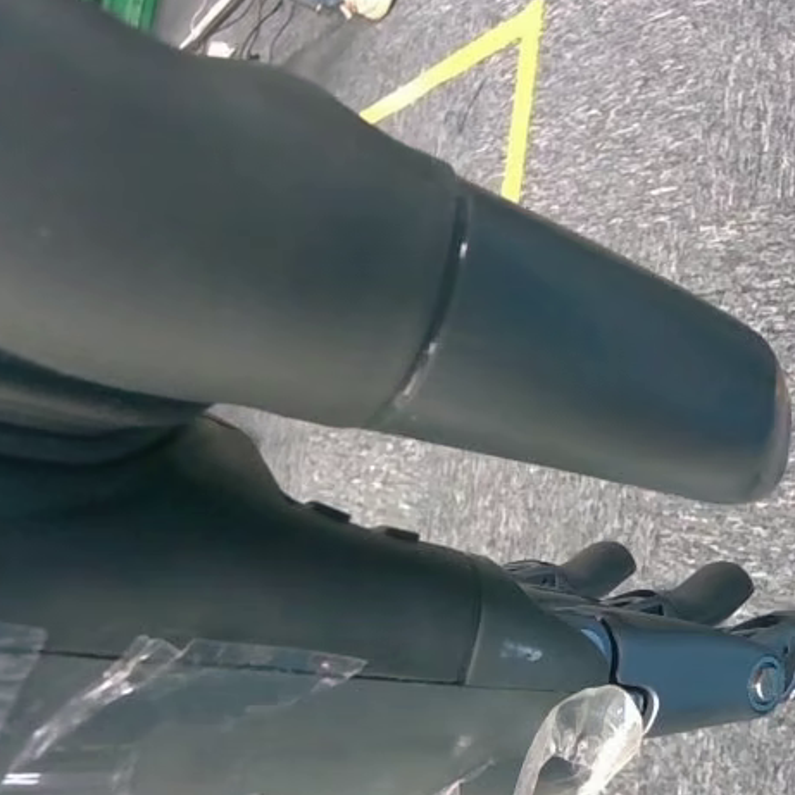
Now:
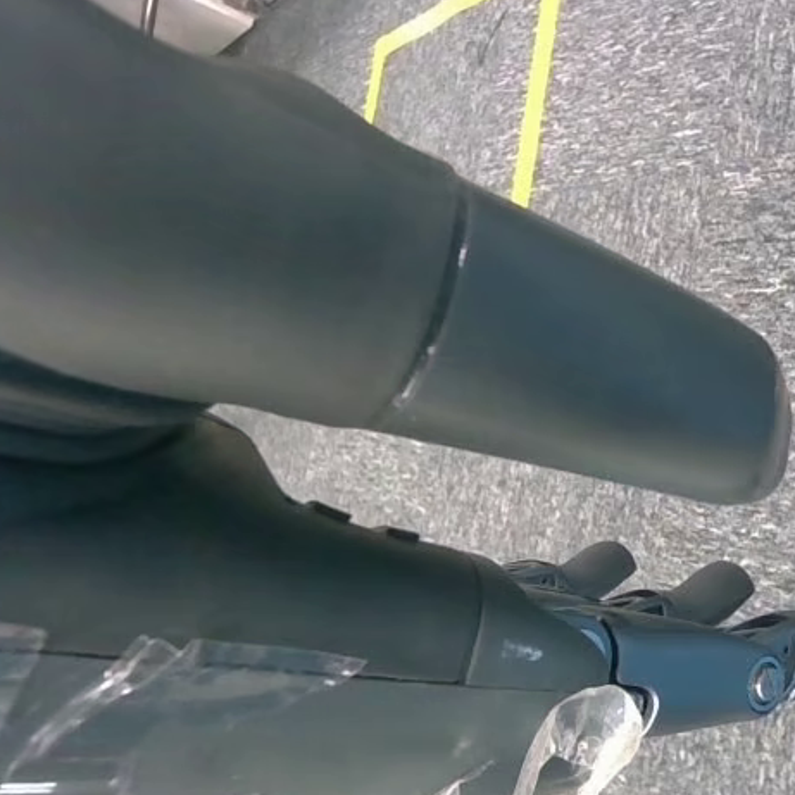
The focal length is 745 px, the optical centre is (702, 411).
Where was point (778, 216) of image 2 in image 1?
[755, 267]
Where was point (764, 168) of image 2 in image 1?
[739, 220]
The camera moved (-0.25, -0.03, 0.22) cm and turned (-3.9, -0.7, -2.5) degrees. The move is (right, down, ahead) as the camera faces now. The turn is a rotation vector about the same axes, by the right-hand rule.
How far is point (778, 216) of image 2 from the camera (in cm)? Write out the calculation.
Match in image 1: (755, 267)
Lens distortion: small
Corrected for the turn = (755, 267) rotated by (3.9, 0.7, 2.5) degrees = (773, 216)
Disparity in x = 773 − 778 = -5 px, too small to triangulate
Depth by eye ≈ 33.2 cm
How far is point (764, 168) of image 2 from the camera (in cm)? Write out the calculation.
Match in image 1: (739, 220)
Lens distortion: small
Corrected for the turn = (739, 220) rotated by (3.9, 0.7, 2.5) degrees = (759, 167)
Disparity in x = 759 − 764 = -5 px, too small to triangulate
Depth by eye ≈ 34.0 cm
